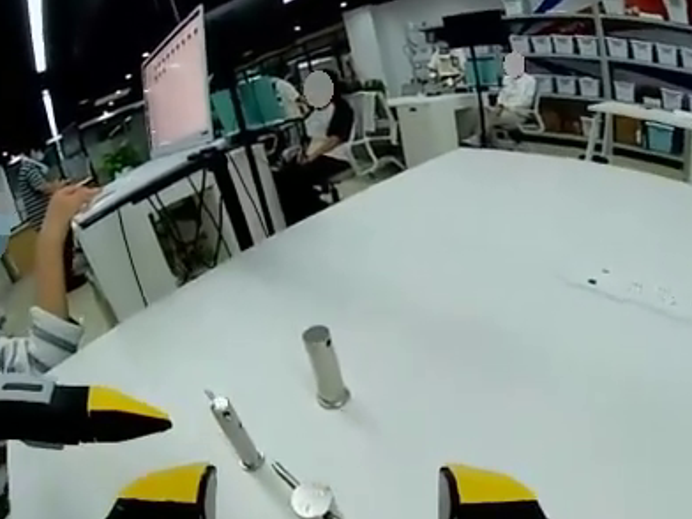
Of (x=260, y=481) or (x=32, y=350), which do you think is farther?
(x=32, y=350)

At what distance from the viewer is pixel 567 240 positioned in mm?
440

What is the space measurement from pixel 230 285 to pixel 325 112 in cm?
216.8

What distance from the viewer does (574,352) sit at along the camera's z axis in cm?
26.7

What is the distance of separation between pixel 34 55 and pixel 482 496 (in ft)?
15.751

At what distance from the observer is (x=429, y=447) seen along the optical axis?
0.220 metres

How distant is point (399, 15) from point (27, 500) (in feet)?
20.668

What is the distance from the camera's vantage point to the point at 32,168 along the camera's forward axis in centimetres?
222.1

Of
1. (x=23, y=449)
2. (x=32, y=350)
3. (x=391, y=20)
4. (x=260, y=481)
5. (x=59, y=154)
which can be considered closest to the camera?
(x=260, y=481)

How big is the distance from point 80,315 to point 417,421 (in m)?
2.883

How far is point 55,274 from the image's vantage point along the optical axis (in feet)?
1.393

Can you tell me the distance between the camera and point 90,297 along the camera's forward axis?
2.530 meters

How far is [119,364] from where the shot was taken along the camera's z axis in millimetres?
363

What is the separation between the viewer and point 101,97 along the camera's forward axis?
414.7cm

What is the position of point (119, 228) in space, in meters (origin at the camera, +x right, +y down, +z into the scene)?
(-1.148, -0.189, 1.659)

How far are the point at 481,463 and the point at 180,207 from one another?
93.78 inches

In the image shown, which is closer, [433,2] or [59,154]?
[59,154]

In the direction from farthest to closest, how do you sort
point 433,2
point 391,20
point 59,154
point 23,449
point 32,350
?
point 391,20 > point 433,2 > point 59,154 > point 32,350 > point 23,449

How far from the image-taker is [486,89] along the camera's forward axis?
325.8 centimetres

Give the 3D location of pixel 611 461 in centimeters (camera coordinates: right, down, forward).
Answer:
(17.9, 12.1, 17.1)

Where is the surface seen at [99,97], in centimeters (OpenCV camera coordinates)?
(-338.4, -245.0, 412.4)

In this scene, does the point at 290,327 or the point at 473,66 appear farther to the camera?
the point at 473,66

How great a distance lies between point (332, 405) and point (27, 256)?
5178 millimetres
